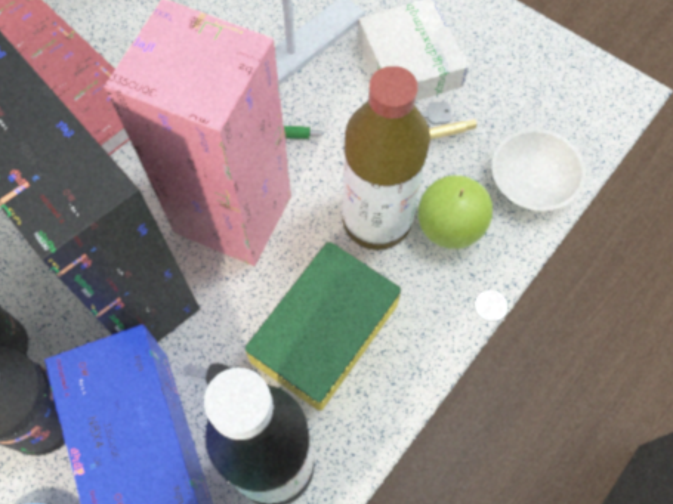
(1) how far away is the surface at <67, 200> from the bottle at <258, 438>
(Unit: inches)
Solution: 6.7
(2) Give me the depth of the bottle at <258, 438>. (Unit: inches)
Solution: 14.1
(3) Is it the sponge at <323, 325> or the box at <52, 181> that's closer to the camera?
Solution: box
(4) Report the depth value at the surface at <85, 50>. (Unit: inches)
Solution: 26.6
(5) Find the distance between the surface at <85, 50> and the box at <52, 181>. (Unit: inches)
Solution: 12.0
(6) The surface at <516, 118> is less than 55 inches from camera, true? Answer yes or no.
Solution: Yes
